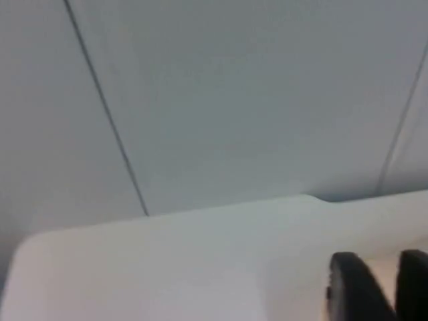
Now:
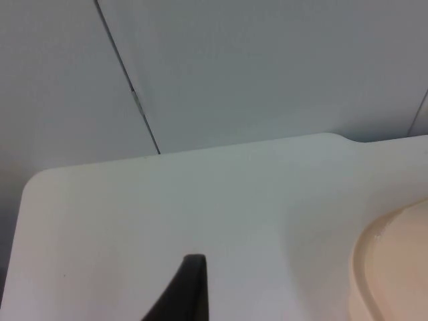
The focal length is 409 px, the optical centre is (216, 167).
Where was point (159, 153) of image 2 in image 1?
[148, 215]
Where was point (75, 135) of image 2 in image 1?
[70, 199]
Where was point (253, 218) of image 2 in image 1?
[234, 275]
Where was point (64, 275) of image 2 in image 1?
out of view
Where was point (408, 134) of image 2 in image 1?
[374, 195]
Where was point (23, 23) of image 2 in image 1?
[31, 103]
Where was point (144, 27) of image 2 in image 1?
[136, 106]
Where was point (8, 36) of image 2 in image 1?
[17, 114]
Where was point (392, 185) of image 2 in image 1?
[361, 242]
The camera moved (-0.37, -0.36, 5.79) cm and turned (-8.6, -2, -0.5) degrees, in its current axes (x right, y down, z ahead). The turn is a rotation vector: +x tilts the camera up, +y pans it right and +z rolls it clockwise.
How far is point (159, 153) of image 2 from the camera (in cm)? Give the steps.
Same point in image 1: (148, 215)
Lens distortion: small
With the camera's turn undone = (148, 215) rotated by (8.6, 2, 0.5) degrees = (163, 153)
Disparity in x = 163 - 159 = 4 px, too small to triangulate
Depth ~ 65.0 cm
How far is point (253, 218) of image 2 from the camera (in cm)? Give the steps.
Same point in image 1: (234, 275)
Lens distortion: small
With the camera's turn undone = (234, 275) rotated by (8.6, 2, 0.5) degrees = (247, 212)
Disparity in x = 247 - 253 = -6 px, too small to triangulate
Depth ~ 57.3 cm
